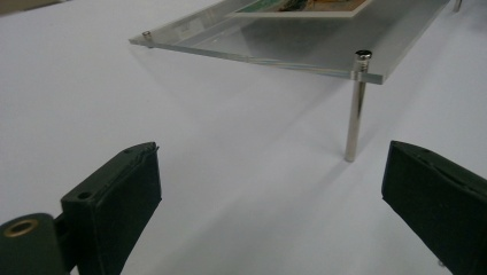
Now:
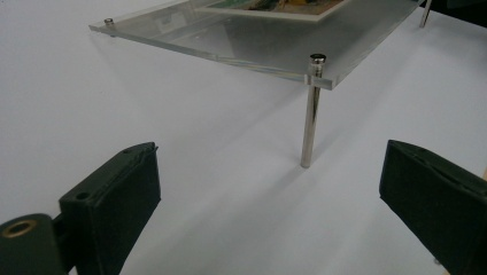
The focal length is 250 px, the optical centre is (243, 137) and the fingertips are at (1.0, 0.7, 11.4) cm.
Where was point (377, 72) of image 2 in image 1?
[413, 62]
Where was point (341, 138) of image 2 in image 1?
[384, 130]
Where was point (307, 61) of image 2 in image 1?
[352, 58]
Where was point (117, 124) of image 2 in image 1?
[165, 127]
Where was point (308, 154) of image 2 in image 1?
[352, 148]
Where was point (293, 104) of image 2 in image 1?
[332, 100]
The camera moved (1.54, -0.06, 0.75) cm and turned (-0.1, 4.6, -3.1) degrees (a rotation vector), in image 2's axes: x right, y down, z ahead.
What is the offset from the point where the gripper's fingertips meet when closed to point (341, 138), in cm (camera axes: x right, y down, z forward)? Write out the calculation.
Same point in image 1: (384, 130)
Lens distortion: small
Without the rotation = (384, 130) rotated by (0.1, -4.6, 3.1) degrees = (359, 137)
Disparity in x = 359 - 341 = 18 px
Pixels from centre = 359 - 243 = 116 px
Depth = (focal length * move right - pixels from centre * move ahead) / disparity = (250 * 1.54 - 116 * 0.75) / 18 = (385 - 87) / 18 = 298 / 18 = 16.6 cm
Right of the camera = (x - centre x) * depth / focal length = (341 - 243) * 16.6 / 250 = 6.5 cm
Down from the camera = (y - centre y) * depth / focal length = (138 - 137) * 16.6 / 250 = 0.1 cm
Offset = (right, down, depth) - fingertips = (6.5, 0.1, 16.6) - (1.0, 0.7, 11.4) = (5.5, -0.6, 5.2) cm
Between the fingers? no
